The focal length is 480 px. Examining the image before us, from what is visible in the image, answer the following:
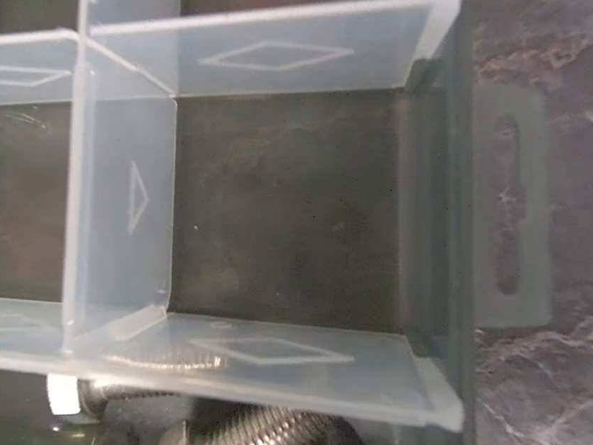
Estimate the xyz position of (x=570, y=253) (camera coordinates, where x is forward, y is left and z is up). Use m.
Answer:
(0.137, -0.070, -0.007)

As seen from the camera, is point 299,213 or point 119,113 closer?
point 119,113

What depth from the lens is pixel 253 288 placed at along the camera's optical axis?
14.3 cm

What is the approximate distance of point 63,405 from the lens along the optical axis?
0.125 m

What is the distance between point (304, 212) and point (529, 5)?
0.082 metres

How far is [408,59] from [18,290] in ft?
0.455

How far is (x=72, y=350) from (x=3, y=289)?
83mm

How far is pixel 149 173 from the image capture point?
0.406 ft

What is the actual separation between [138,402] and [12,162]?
0.285ft

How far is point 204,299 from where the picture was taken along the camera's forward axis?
5.69 inches

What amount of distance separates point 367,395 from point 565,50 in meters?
0.106

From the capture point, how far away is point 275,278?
0.142 metres

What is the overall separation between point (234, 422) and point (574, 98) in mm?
121

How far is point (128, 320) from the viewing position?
0.375ft

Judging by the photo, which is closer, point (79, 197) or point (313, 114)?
point (79, 197)

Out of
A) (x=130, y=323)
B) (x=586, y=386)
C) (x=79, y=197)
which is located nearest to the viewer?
(x=79, y=197)

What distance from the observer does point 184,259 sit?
0.145 m

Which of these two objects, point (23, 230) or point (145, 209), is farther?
point (23, 230)

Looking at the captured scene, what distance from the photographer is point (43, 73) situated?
0.114 metres

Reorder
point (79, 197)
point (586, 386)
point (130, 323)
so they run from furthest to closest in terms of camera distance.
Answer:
point (586, 386), point (130, 323), point (79, 197)

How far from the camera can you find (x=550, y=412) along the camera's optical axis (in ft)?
0.450

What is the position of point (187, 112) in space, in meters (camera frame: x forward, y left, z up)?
(0.144, 0.035, 0.033)

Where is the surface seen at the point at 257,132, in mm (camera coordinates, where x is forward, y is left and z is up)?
(142, 13, 26)
